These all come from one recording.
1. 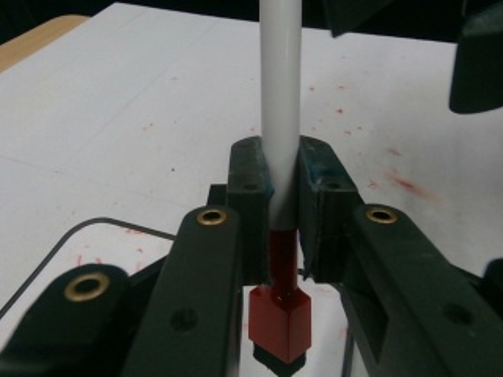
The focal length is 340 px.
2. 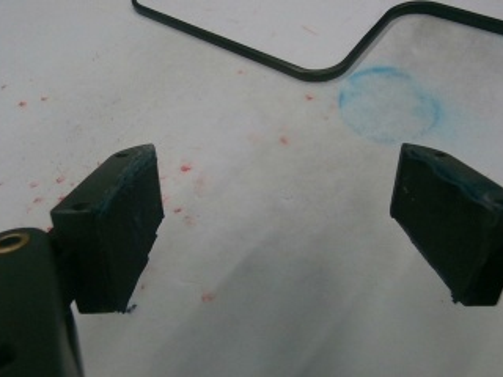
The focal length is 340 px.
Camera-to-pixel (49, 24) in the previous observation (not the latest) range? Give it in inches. about 18.0 inches
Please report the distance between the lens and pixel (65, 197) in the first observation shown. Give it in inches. about 8.7 inches
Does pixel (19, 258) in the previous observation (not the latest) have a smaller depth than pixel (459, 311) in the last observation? nope
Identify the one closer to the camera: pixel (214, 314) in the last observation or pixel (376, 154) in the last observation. pixel (214, 314) in the last observation
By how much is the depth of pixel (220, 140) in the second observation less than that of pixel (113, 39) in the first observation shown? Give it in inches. 8.9 inches
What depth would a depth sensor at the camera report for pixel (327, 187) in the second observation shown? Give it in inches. about 5.5 inches
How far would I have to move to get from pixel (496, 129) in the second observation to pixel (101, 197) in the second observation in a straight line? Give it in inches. about 6.2 inches
